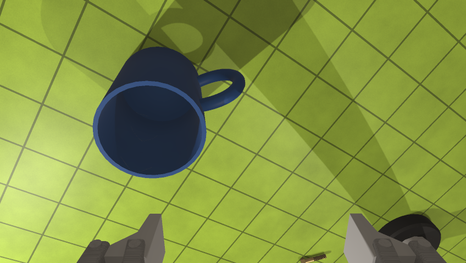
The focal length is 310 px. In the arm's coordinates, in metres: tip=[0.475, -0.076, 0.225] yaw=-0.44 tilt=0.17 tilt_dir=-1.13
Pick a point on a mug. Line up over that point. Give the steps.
Mug: at (158, 114)
Where the gripper would land: (218, 94)
Offset right in the image ≈ -0.059 m
Offset up in the image ≈ -0.017 m
Image right, in the arm's axes = (cos(yaw), sin(yaw)) = (cos(-0.44), sin(-0.44)) = (0.905, -0.426)
Image up, in the arm's axes = (-sin(yaw), cos(yaw)) = (0.426, 0.905)
Move = offset right × image right + offset up × image up = -0.059 × (0.905, -0.426) + (-0.017) × (0.426, 0.905) = (-0.061, 0.010) m
Goal = tip + move = (0.475, -0.076) + (-0.061, 0.010) = (0.414, -0.066) m
Distance to move = √((-0.061)² + 0.010²) = 0.062 m
Lined up to begin with (within 0.02 m)? 0.062 ≥ 0.02, so no
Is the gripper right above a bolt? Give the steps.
Bolt: at (312, 258)
Where the gripper would land: (218, 94)
Offset right in the image ≈ 0.124 m
Offset up in the image ≈ -0.247 m
Image right, in the arm's axes = (cos(yaw), sin(yaw)) = (cos(-0.44), sin(-0.44)) = (0.905, -0.426)
Image up, in the arm's axes = (-sin(yaw), cos(yaw)) = (0.426, 0.905)
Move = offset right × image right + offset up × image up = 0.124 × (0.905, -0.426) + (-0.247) × (0.426, 0.905) = (0.007, -0.276) m
Goal = tip + move = (0.475, -0.076) + (0.007, -0.276) = (0.482, -0.352) m
Distance to move = √(0.007² + (-0.276)²) = 0.276 m
Lined up (within 0.02 m)? 0.276 ≥ 0.02, so no
